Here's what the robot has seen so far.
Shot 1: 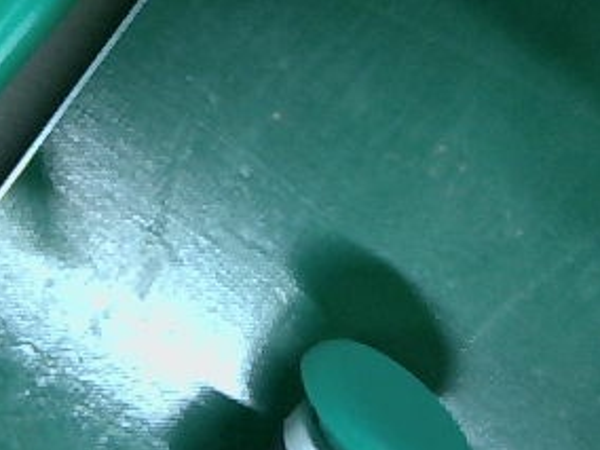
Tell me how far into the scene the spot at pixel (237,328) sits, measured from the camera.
7.6 inches.
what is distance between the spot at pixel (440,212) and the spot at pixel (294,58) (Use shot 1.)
1.6 inches.
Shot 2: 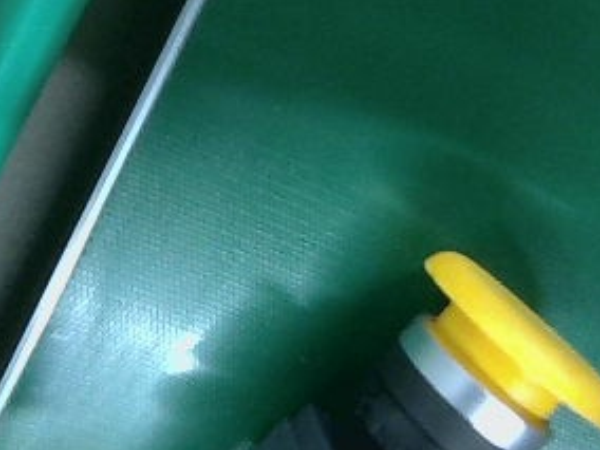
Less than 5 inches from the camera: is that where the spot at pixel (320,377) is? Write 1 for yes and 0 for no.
0
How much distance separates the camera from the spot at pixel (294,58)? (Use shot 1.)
6.9 inches.
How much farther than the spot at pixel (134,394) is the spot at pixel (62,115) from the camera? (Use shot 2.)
1.9 inches.
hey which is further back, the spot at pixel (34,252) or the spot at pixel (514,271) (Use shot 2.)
The spot at pixel (34,252).
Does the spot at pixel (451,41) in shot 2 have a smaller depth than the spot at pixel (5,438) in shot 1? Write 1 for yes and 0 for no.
1
